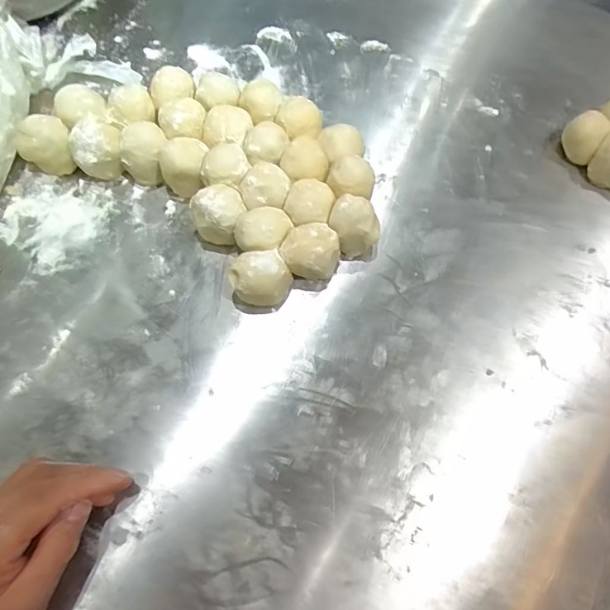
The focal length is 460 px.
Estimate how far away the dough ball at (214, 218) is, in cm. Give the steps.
Endpoints: (217, 184), (217, 246)
True size ≈ 5.2 cm
Size in pixels = 246 - 184 = 62 px
Depth = focal length * true size / size in pixels = 460 * 5.2 / 62 = 38.6 cm
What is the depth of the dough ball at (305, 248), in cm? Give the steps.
Endpoints: (278, 252), (340, 252)
True size ≈ 5.1 cm
Size in pixels = 340 - 278 = 62 px
Depth = focal length * true size / size in pixels = 460 * 5.1 / 62 = 37.8 cm
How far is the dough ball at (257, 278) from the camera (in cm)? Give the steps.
Endpoints: (228, 278), (293, 278)
True size ≈ 5.2 cm
Size in pixels = 293 - 228 = 65 px
Depth = focal length * true size / size in pixels = 460 * 5.2 / 65 = 36.8 cm
